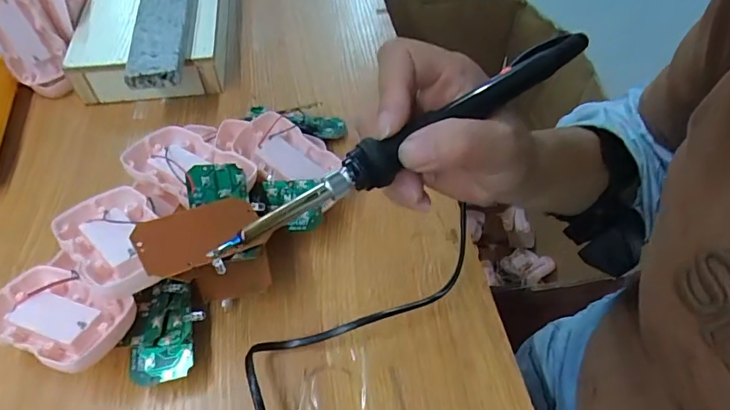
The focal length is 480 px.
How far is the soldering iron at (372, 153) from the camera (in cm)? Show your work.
Edge pixels: (226, 255), (553, 38)
Physical size parallel to the image plane: about 18.3 cm
Size in the image = sqrt((553 - 226)^2 + (255 - 38)^2) = 392 px
Distance from the camera = focal length * physical size / size in the image = 480 * 18.3 / 392 = 22.4 cm
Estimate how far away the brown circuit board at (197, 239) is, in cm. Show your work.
Edge pixels: (136, 253), (258, 216)
Physical size parallel to the image plane: about 7.7 cm
Size in the image = sqrt((258 - 136)^2 + (253 - 216)^2) = 127 px
Distance from the camera = focal length * physical size / size in the image = 480 * 7.7 / 127 = 29.1 cm
